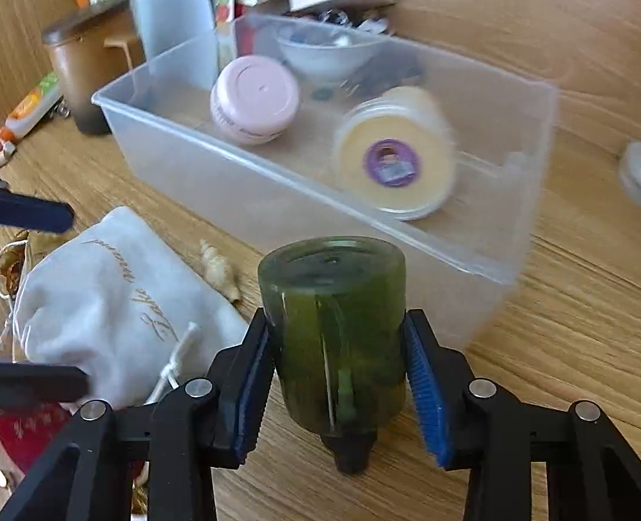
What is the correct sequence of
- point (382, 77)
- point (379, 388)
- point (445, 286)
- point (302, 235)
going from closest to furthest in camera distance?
point (379, 388) → point (445, 286) → point (302, 235) → point (382, 77)

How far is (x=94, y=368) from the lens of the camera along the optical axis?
114 millimetres

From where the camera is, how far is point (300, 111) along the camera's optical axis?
11.14 inches

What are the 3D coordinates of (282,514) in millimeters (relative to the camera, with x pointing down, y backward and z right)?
(106, -123, -17)

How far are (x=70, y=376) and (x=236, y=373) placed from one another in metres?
0.07

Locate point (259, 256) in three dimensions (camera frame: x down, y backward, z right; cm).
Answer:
(-0.2, -20.0, -3.4)

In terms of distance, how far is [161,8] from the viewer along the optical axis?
27.5 centimetres

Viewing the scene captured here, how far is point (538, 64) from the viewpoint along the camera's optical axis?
0.797ft

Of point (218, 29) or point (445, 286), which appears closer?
point (445, 286)

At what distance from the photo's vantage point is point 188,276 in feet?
0.54

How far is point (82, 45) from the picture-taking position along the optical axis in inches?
8.04

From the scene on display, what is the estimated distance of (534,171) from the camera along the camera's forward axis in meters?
0.12

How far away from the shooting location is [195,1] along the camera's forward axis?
9.75 inches

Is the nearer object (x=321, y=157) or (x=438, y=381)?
(x=438, y=381)

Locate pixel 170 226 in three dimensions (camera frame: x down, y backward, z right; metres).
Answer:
(-0.020, -0.215, -0.096)

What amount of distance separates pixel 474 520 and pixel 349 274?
6.6 cm

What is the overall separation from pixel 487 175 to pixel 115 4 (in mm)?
329

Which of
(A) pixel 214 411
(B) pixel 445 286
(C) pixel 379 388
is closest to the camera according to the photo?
(A) pixel 214 411

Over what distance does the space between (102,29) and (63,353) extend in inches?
9.86

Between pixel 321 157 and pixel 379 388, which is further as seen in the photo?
pixel 321 157

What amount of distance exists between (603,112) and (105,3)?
462mm

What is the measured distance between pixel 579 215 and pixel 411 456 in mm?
202

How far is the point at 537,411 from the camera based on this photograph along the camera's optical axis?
0.230 feet
